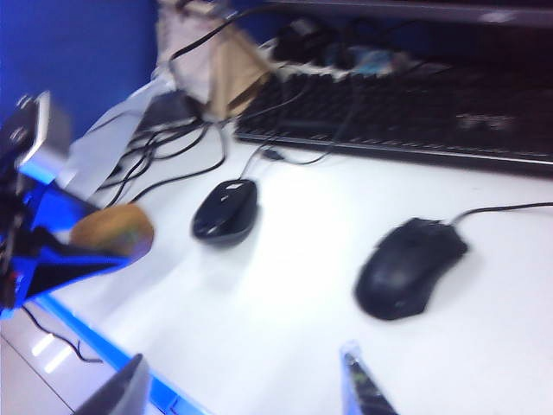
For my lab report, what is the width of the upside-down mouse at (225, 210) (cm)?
About 6.3 cm
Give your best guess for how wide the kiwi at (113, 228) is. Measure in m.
About 0.043 m
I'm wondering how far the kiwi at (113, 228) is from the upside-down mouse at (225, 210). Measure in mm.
About 120 mm
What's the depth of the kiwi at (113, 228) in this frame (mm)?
About 329 mm
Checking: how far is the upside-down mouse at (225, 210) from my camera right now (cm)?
About 41.6 cm
